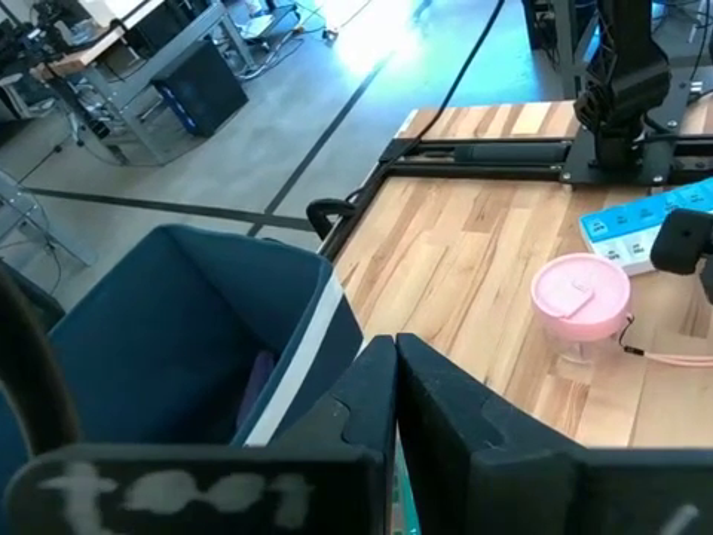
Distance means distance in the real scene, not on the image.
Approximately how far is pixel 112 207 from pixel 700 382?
3.47 meters

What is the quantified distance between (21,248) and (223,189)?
1.29 meters

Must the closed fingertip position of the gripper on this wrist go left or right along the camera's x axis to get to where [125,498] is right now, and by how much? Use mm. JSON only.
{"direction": "left", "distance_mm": 27}

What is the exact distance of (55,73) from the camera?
3.05 metres

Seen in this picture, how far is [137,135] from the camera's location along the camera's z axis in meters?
3.31

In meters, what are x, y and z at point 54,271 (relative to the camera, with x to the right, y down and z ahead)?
(-1.890, 0.024, 2.971)

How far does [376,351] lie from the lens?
9.4cm

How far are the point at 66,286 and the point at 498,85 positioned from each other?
2666 millimetres

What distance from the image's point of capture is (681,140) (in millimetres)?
620

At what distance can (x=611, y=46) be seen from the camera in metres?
0.51

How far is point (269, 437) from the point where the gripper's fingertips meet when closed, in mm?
202

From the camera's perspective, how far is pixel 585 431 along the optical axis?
46.5 centimetres

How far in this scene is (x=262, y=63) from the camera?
3958 millimetres

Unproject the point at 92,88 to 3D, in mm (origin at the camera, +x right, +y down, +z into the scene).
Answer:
(-1739, -1178, 3144)

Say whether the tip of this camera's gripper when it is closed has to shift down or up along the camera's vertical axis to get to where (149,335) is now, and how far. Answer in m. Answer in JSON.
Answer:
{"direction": "down", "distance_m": 0.054}

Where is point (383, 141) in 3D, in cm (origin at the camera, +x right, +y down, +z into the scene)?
(13.9, -64.3, 247.6)

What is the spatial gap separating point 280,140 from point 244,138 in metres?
0.36

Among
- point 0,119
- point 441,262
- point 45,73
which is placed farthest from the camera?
point 0,119

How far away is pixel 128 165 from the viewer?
366.1 cm

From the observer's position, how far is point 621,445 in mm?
446

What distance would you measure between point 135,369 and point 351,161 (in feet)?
6.80

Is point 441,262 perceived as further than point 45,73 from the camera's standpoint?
No

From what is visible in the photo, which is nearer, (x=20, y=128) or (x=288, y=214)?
(x=288, y=214)

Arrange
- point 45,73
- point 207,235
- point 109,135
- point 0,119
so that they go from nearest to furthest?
point 207,235 < point 45,73 < point 109,135 < point 0,119

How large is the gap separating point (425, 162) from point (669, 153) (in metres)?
0.35

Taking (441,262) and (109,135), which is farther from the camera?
(109,135)

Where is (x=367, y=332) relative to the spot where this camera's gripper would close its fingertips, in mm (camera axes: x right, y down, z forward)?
(5, 68, 543)
